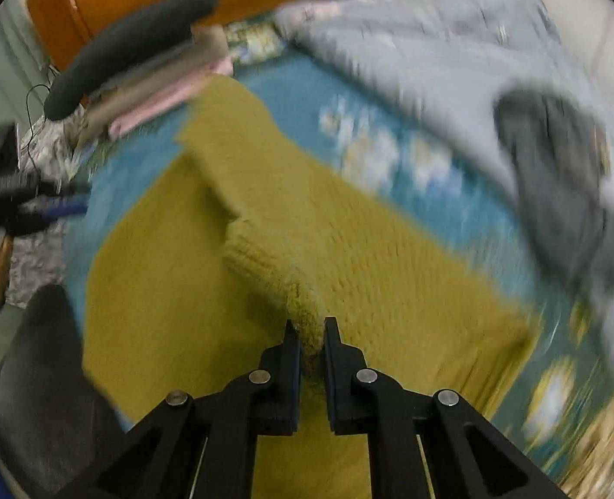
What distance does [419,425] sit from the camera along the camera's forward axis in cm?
6.2

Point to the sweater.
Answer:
[352,261]

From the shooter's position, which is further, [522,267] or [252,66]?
[252,66]

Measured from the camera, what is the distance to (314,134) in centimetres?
35.6

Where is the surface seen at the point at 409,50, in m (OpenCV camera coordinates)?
(0.189, -0.370, 0.366)

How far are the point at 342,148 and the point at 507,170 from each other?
216mm

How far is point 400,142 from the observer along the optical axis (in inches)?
13.09

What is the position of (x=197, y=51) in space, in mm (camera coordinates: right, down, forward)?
(-222, -405, 401)

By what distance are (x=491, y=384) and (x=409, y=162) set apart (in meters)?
0.272

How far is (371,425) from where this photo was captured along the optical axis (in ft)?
0.206

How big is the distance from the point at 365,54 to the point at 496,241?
0.364 meters

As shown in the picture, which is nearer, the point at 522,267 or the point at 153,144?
the point at 522,267

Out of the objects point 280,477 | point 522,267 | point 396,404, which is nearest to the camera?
point 396,404

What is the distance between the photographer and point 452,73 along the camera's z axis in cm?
33.2

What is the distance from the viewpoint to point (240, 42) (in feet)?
1.874

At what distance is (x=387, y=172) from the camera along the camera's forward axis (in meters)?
0.312

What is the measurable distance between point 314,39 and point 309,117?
20.7 centimetres

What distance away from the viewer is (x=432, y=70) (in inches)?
13.25
